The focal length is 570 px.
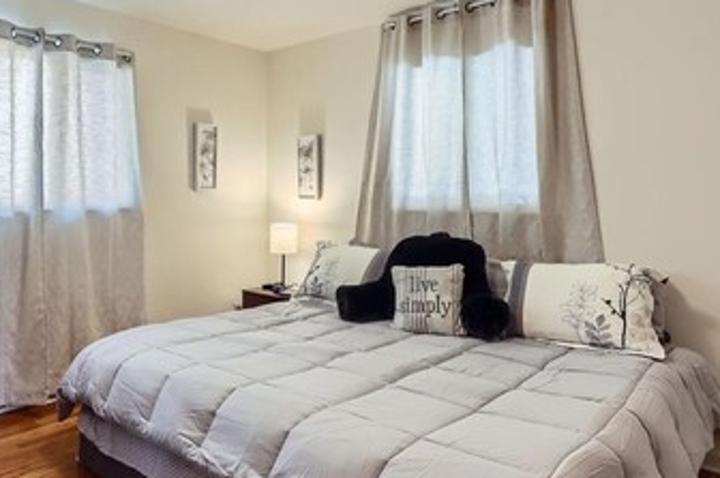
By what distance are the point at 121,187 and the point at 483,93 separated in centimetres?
228

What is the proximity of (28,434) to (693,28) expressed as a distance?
12.5ft

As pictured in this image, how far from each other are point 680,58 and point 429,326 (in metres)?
1.72

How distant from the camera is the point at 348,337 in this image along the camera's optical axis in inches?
106

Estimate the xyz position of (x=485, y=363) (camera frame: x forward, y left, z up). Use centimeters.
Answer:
(241, -46, -48)

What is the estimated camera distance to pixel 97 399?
2.19 metres

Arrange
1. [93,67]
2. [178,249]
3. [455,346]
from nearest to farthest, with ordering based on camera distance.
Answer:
[455,346], [93,67], [178,249]

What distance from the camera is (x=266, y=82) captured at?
177 inches

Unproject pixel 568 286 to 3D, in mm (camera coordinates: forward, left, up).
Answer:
(2847, -916, -202)

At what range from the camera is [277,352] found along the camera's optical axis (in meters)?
2.34

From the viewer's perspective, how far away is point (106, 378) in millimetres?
2195

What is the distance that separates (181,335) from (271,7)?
216 cm

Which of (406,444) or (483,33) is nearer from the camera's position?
(406,444)

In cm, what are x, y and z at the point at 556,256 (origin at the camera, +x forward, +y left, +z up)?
(324, -98, -8)

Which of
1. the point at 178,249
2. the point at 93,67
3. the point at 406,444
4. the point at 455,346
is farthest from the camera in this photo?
the point at 178,249

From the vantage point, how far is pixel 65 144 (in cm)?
311

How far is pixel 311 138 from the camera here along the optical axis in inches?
166

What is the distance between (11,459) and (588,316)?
2706 millimetres

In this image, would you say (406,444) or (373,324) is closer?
(406,444)

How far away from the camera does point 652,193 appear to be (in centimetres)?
304

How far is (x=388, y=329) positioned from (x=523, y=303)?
64cm

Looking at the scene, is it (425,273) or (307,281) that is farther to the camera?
(307,281)

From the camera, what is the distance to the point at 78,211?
10.5 ft
